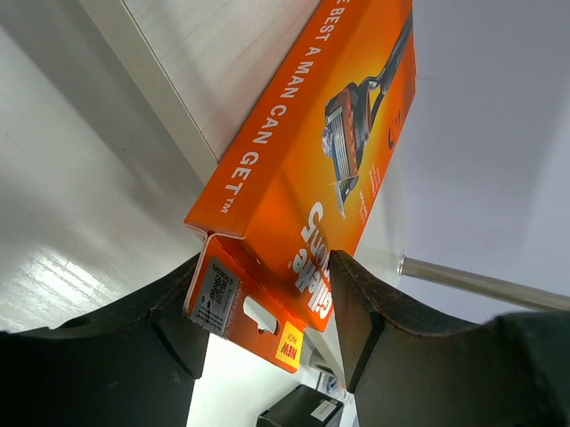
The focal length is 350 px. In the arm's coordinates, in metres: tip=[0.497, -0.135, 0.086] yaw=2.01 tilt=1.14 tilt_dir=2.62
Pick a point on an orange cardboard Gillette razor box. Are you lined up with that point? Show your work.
Orange cardboard Gillette razor box: pixel (288, 197)
Where the gripper would land if lowered straight down: (273, 256)
Offset right in the image ≈ -0.018 m (measured in the arm's xy plane; from this camera angle, the point appears right of the landing spot)
Offset up in the image ≈ 0.033 m
Image right, in the arm's axes = (cos(yaw), sin(yaw)) = (cos(2.01), sin(2.01)) = (-0.425, 0.905)
Image up, in the arm's axes = (-sin(yaw), cos(yaw)) = (-0.905, -0.425)
Move = offset right × image right + offset up × image up = -0.018 × (-0.425, 0.905) + 0.033 × (-0.905, -0.425) = (-0.022, -0.030) m
Target = tip + move = (0.497, -0.135) + (-0.022, -0.030) = (0.475, -0.165) m
Distance to move = √((-0.022)² + (-0.030)²) = 0.037 m
Lined up (within 0.02 m)? 0.037 ≥ 0.02, so no
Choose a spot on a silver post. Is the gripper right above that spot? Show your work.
Silver post: pixel (517, 294)
Where the gripper would land if lowered straight down: (273, 256)
Offset right in the image ≈ 0.321 m
Offset up in the image ≈ -0.155 m
Image right, in the arm's axes = (cos(yaw), sin(yaw)) = (cos(2.01), sin(2.01)) = (-0.425, 0.905)
Image up, in the arm's axes = (-sin(yaw), cos(yaw)) = (-0.905, -0.425)
Move = offset right × image right + offset up × image up = 0.321 × (-0.425, 0.905) + (-0.155) × (-0.905, -0.425) = (0.004, 0.356) m
Target = tip + move = (0.497, -0.135) + (0.004, 0.356) = (0.501, 0.221) m
Distance to move = √(0.004² + 0.356²) = 0.356 m
Lined up (within 0.02 m)? 0.356 ≥ 0.02, so no
